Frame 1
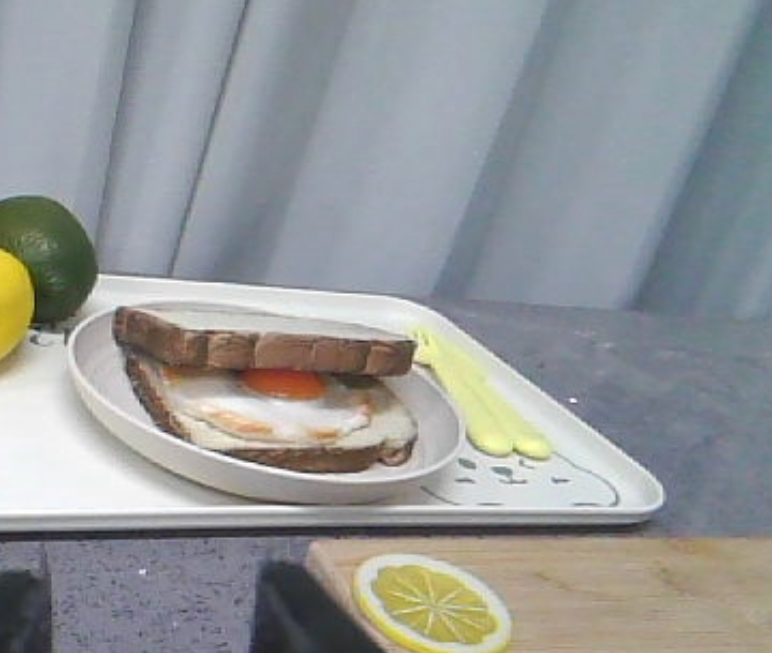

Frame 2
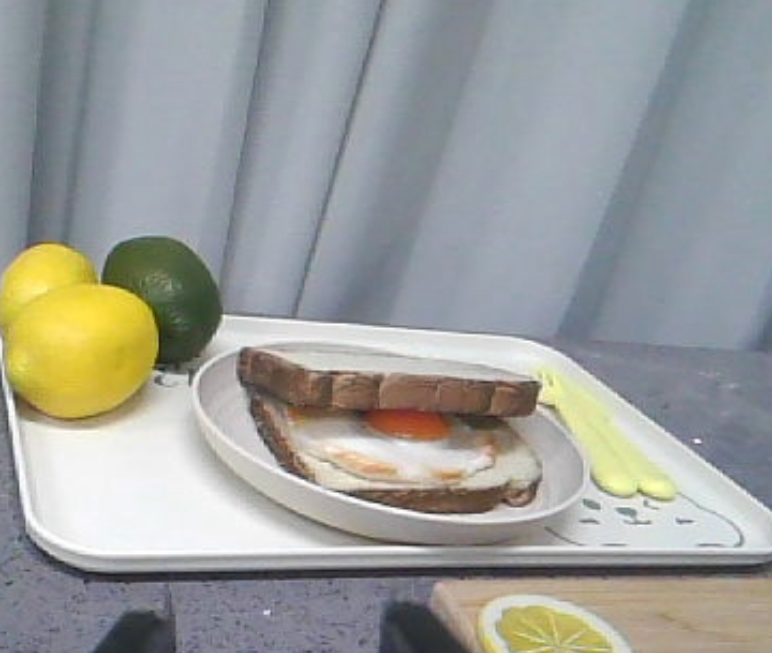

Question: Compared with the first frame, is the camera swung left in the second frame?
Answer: Yes

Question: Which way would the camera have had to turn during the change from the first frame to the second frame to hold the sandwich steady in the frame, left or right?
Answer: Right

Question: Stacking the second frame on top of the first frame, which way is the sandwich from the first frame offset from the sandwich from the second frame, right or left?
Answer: Left

